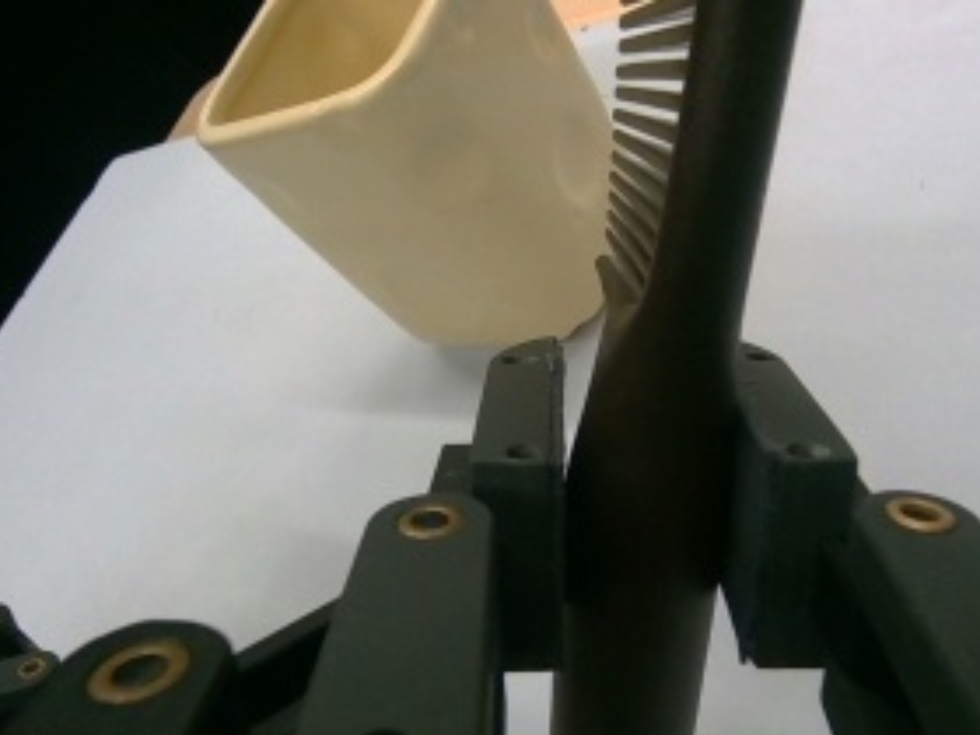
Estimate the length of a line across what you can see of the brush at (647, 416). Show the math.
Actual size ~ 1.7 cm
Endpoints: (586, 409), (732, 426)
Apparent size = sqrt((732 - 586)**2 + (426 - 409)**2) = 147 px
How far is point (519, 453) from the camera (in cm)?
8.2
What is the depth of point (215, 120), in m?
0.209
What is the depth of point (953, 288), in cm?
20.6
